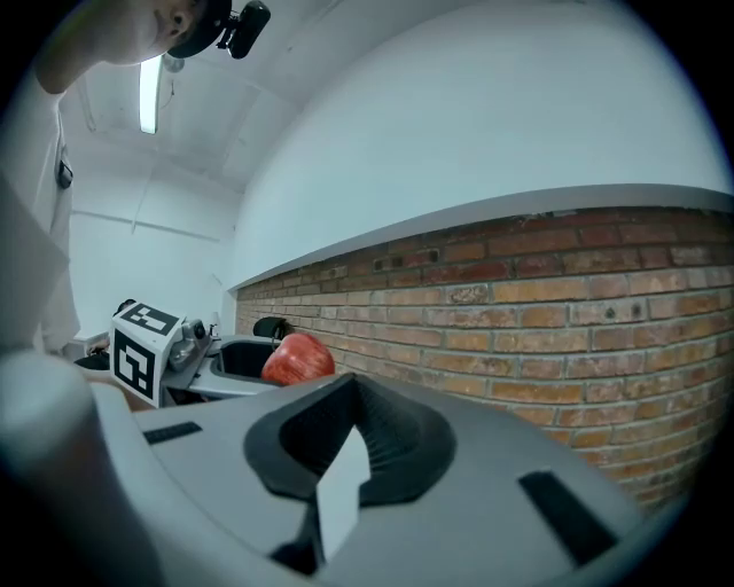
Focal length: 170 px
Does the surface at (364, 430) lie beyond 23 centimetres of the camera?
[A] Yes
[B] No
B
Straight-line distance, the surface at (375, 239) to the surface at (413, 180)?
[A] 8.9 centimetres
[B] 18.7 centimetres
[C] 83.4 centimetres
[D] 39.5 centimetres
B
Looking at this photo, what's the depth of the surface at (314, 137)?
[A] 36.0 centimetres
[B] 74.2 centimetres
B
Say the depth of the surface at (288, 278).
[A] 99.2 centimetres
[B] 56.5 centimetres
A
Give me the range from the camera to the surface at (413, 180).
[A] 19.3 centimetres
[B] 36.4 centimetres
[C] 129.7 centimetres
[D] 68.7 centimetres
B
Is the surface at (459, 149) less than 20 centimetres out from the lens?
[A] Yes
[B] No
B
